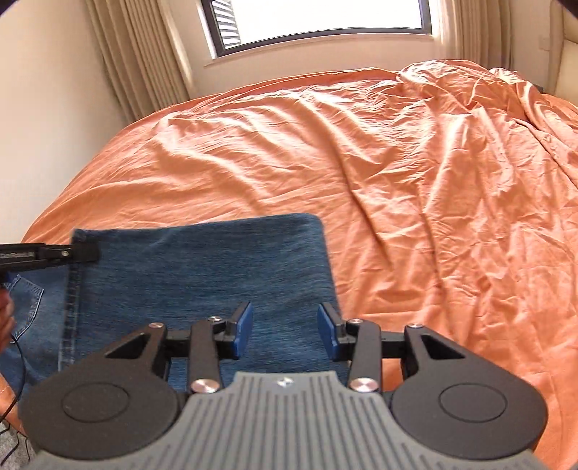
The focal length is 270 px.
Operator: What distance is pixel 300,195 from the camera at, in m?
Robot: I'd estimate 0.351 meters.
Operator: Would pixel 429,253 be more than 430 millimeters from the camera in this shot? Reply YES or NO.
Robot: NO
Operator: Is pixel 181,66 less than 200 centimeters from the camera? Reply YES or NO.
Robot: YES
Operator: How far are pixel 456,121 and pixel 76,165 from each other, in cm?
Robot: ~159.0 centimeters
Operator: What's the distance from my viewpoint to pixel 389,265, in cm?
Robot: Close to 24.3 centimeters.
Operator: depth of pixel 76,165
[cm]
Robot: That's 104.6 centimeters.
